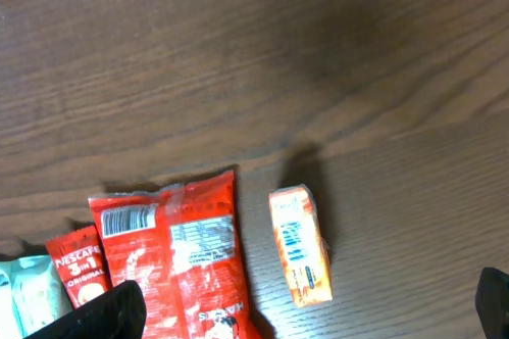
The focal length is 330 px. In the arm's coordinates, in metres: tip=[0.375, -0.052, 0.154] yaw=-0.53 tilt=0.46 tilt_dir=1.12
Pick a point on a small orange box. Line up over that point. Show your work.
Small orange box: at (299, 241)
Where the gripper would land: (309, 243)
Gap right in the picture ≈ -0.006 m
Gap up in the picture ≈ 0.001 m
Picture right, in the arm's axes = (cos(yaw), sin(yaw)) = (cos(-0.53), sin(-0.53)) = (0.863, -0.506)
Picture up, in the arm's axes = (-sin(yaw), cos(yaw)) = (0.506, 0.863)
Move = gap right · picture right + gap up · picture up = -0.006 · (0.863, -0.506) + 0.001 · (0.506, 0.863) = (-0.005, 0.004) m
Goal = tip + move = (0.375, -0.052) + (-0.005, 0.004) = (0.370, -0.048) m
Length of the move = √((-0.005)² + 0.004²) = 0.006 m
Lined up to begin with (within 0.02 m)? 0.006 < 0.02, so yes
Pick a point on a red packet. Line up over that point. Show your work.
Red packet: at (74, 249)
Where the gripper would land: (309, 243)
Gap right in the picture ≈ -0.179 m
Gap up in the picture ≈ -0.013 m
Picture right, in the arm's axes = (cos(yaw), sin(yaw)) = (cos(-0.53), sin(-0.53)) = (0.863, -0.506)
Picture up, in the arm's axes = (-sin(yaw), cos(yaw)) = (0.506, 0.863)
Move = gap right · picture right + gap up · picture up = -0.179 · (0.863, -0.506) + (-0.013) · (0.506, 0.863) = (-0.161, 0.079) m
Goal = tip + move = (0.375, -0.052) + (-0.161, 0.079) = (0.214, 0.027) m
Length of the move = √((-0.161)² + 0.079²) = 0.179 m
Lined up to begin with (within 0.02 m)? 0.179 ≥ 0.02, so no
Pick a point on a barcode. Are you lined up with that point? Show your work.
Barcode: at (124, 220)
Where the gripper would land: (309, 243)
Gap right in the picture ≈ -0.133 m
Gap up in the picture ≈ 0.011 m
Picture right, in the arm's axes = (cos(yaw), sin(yaw)) = (cos(-0.53), sin(-0.53)) = (0.863, -0.506)
Picture up, in the arm's axes = (-sin(yaw), cos(yaw)) = (0.506, 0.863)
Move = gap right · picture right + gap up · picture up = -0.133 · (0.863, -0.506) + 0.011 · (0.506, 0.863) = (-0.109, 0.077) m
Goal = tip + move = (0.375, -0.052) + (-0.109, 0.077) = (0.266, 0.025) m
Length of the move = √((-0.109)² + 0.077²) = 0.133 m
Lined up (within 0.02 m)? 0.133 ≥ 0.02, so no
